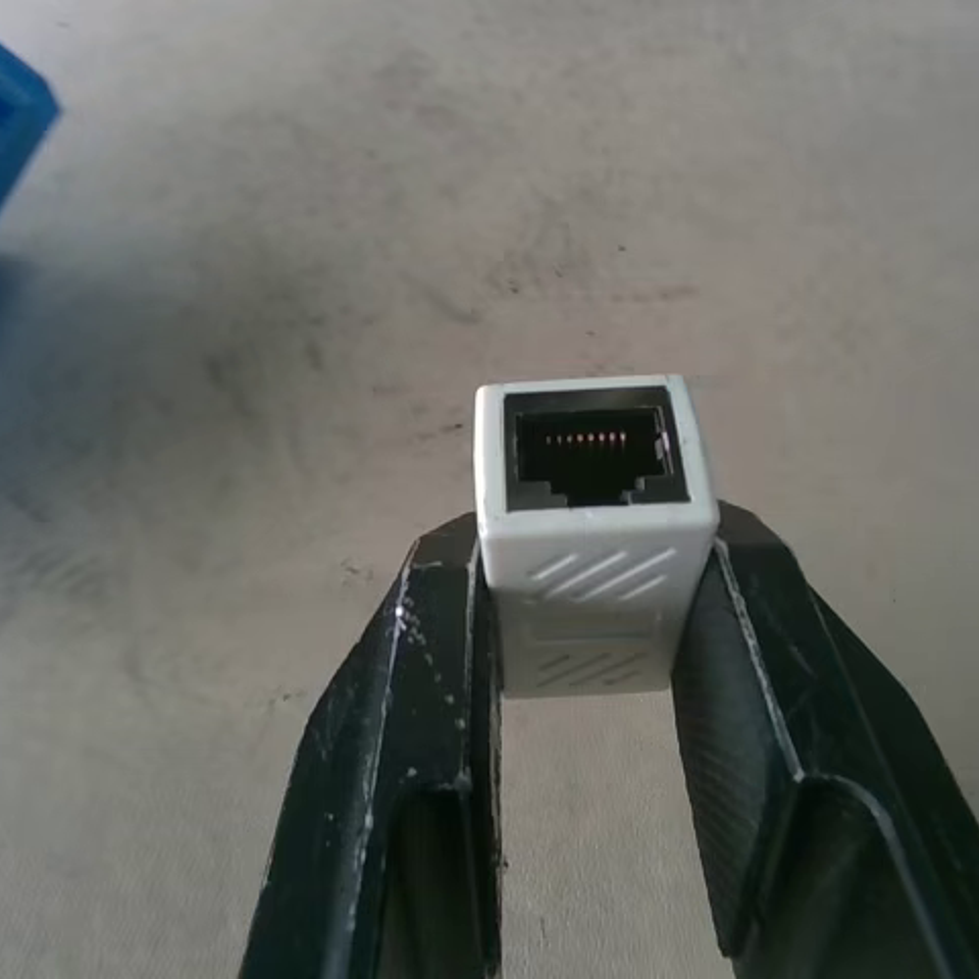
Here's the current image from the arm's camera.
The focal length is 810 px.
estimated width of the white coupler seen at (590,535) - 2.2 cm
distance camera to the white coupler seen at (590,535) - 7.5 cm
